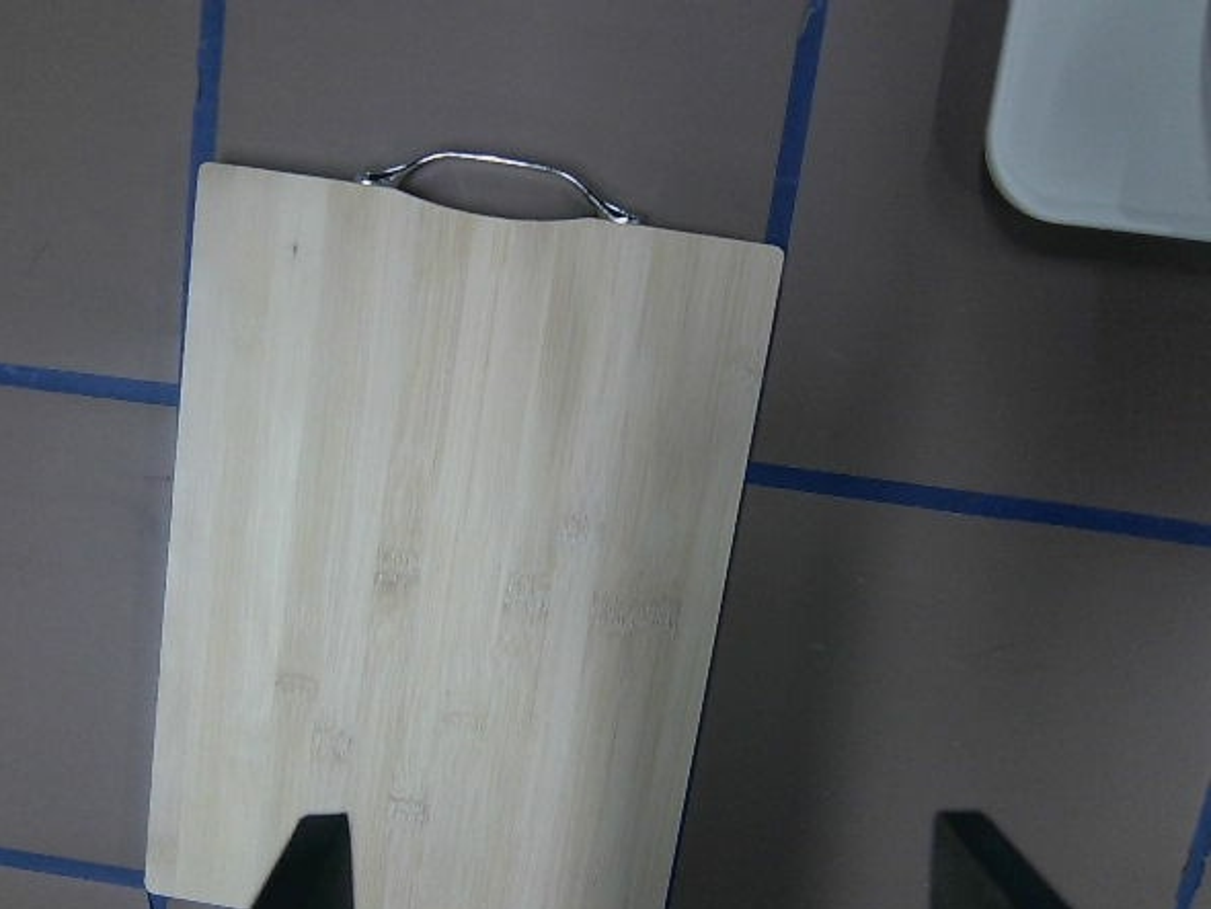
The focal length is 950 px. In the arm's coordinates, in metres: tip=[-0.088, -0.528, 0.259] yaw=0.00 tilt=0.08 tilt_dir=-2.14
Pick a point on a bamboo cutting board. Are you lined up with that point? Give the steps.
Bamboo cutting board: at (450, 575)
Spot straight below the gripper: (615, 528)
Error right in the picture ≈ -0.071 m
Error up in the picture ≈ -0.021 m
Picture right, in the arm's axes = (cos(yaw), sin(yaw)) = (cos(0.00), sin(0.00)) = (1.000, 0.000)
Picture up, in the arm's axes = (-sin(yaw), cos(yaw)) = (0.000, 1.000)
Move = error right · picture right + error up · picture up = -0.071 · (1.000, 0.000) + (-0.021) · (0.000, 1.000) = (-0.071, -0.021) m
Goal = tip + move = (-0.088, -0.528) + (-0.071, -0.021) = (-0.159, -0.549) m
Distance to move = √((-0.071)² + (-0.021)²) = 0.074 m
Lined up (within 0.02 m)? 0.074 ≥ 0.02, so no
